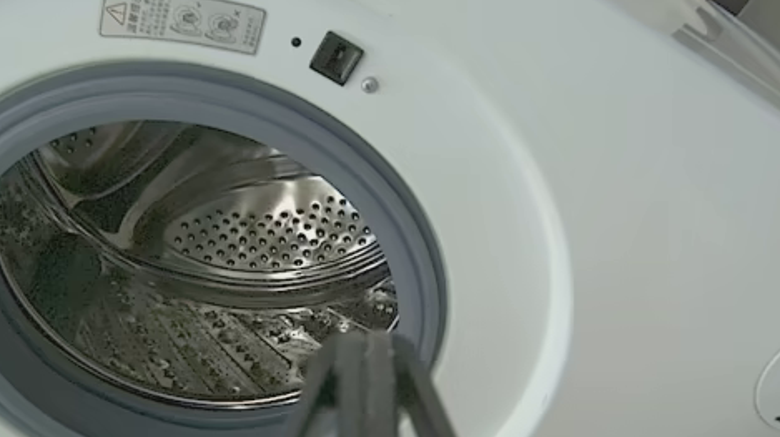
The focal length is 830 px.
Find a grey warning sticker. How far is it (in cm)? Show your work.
Pixel: (142, 10)
Opposite edges: (101, 9), (263, 30)
Size in pixels = √((263 − 101)² + (30 − 9)²) = 163 px
Actual size ≈ 8.3 cm
Depth = focal length × actual size ÷ size in pixels = 830 × 8.3 ÷ 163 = 42.3 cm
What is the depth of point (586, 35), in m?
0.409
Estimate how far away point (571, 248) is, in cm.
48.5
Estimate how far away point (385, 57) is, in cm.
43.5
